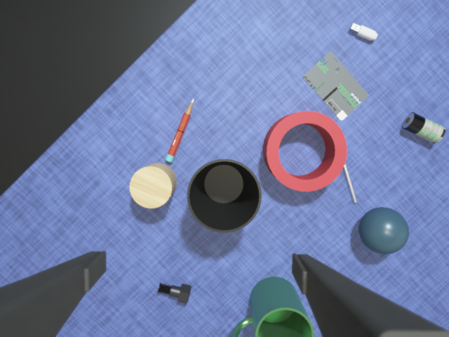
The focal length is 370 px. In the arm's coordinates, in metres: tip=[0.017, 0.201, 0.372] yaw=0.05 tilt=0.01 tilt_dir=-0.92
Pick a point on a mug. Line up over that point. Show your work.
Mug: pixel (273, 300)
Spot straight below the gripper: (214, 170)
Error right in the image: about 0.080 m
Error up in the image: about -0.164 m
Image right, in the arm's axes = (cos(yaw), sin(yaw)) = (cos(0.05), sin(0.05)) = (0.999, 0.050)
Image up, in the arm's axes = (-sin(yaw), cos(yaw)) = (-0.050, 0.999)
Move = error right * image right + error up * image up = 0.080 * (0.999, 0.050) + (-0.164) * (-0.050, 0.999) = (0.088, -0.160) m
Goal = tip + move = (0.017, 0.201) + (0.088, -0.160) = (0.105, 0.041) m
Distance to move = sqrt(0.088^2 + (-0.160)^2) = 0.183 m
Already lined up (within 0.02 m)? 0.183 >= 0.02, so no
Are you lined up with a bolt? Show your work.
Bolt: pixel (176, 291)
Spot straight below the gripper: (214, 170)
Error right in the image: about -0.054 m
Error up in the image: about -0.179 m
Image right, in the arm's axes = (cos(yaw), sin(yaw)) = (cos(0.05), sin(0.05)) = (0.999, 0.050)
Image up, in the arm's axes = (-sin(yaw), cos(yaw)) = (-0.050, 0.999)
Move = error right * image right + error up * image up = -0.054 * (0.999, 0.050) + (-0.179) * (-0.050, 0.999) = (-0.045, -0.182) m
Goal = tip + move = (0.017, 0.201) + (-0.045, -0.182) = (-0.028, 0.019) m
Distance to move = sqrt((-0.045)^2 + (-0.182)^2) = 0.187 m
Lined up (within 0.02 m)? 0.187 >= 0.02, so no
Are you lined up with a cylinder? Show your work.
Cylinder: pixel (153, 185)
Spot straight below the gripper: (214, 170)
Error right in the image: about -0.080 m
Error up in the image: about -0.016 m
Image right, in the arm's axes = (cos(yaw), sin(yaw)) = (cos(0.05), sin(0.05)) = (0.999, 0.050)
Image up, in the arm's axes = (-sin(yaw), cos(yaw)) = (-0.050, 0.999)
Move = error right * image right + error up * image up = -0.080 * (0.999, 0.050) + (-0.016) * (-0.050, 0.999) = (-0.079, -0.020) m
Goal = tip + move = (0.017, 0.201) + (-0.079, -0.020) = (-0.062, 0.181) m
Distance to move = sqrt((-0.079)^2 + (-0.020)^2) = 0.081 m
Lined up (within 0.02 m)? 0.081 >= 0.02, so no
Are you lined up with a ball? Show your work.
Ball: pixel (384, 230)
Spot straight below the gripper: (214, 170)
Error right in the image: about 0.228 m
Error up in the image: about -0.072 m
Image right, in the arm's axes = (cos(yaw), sin(yaw)) = (cos(0.05), sin(0.05)) = (0.999, 0.050)
Image up, in the arm's axes = (-sin(yaw), cos(yaw)) = (-0.050, 0.999)
Move = error right * image right + error up * image up = 0.228 * (0.999, 0.050) + (-0.072) * (-0.050, 0.999) = (0.231, -0.061) m
Goal = tip + move = (0.017, 0.201) + (0.231, -0.061) = (0.248, 0.140) m
Distance to move = sqrt(0.231^2 + (-0.061)^2) = 0.239 m
Lined up (within 0.02 m)? 0.239 >= 0.02, so no
